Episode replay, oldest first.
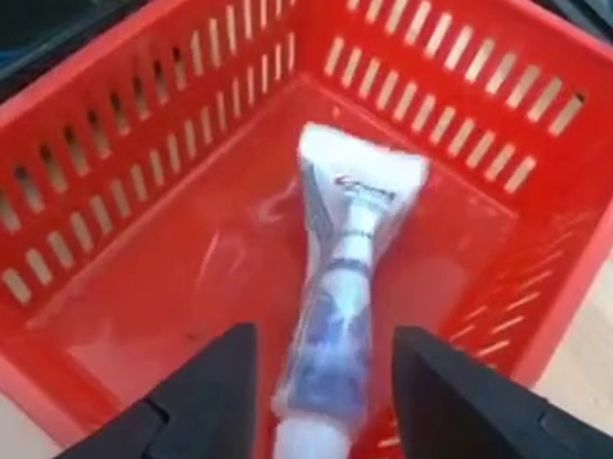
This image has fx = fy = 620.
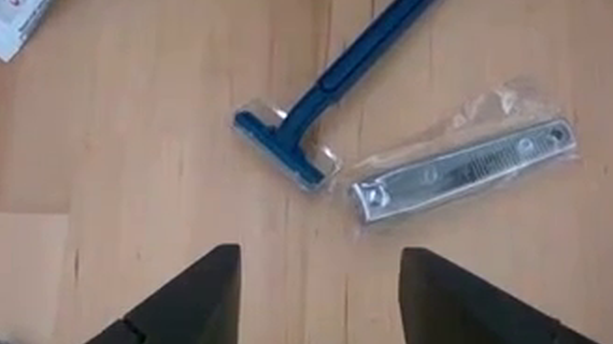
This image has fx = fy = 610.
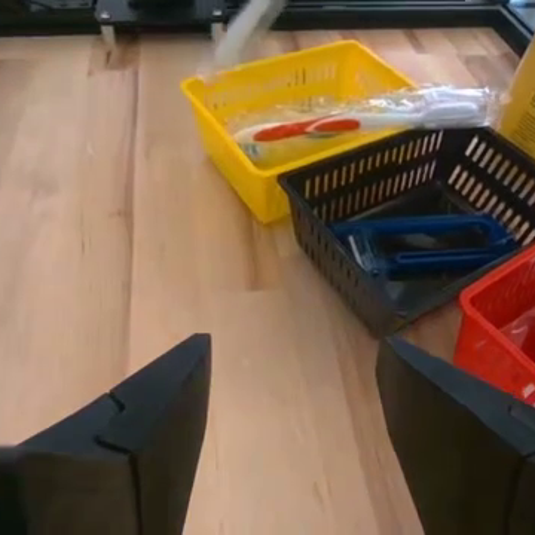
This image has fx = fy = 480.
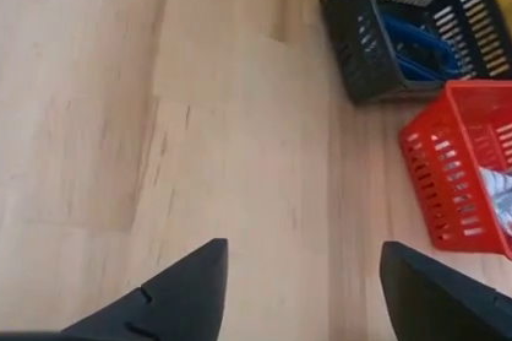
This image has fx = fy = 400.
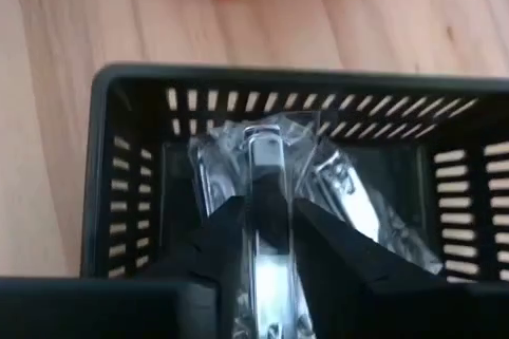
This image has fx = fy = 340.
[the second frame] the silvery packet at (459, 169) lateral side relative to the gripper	Right
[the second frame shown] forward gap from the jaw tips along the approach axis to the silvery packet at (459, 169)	10 cm
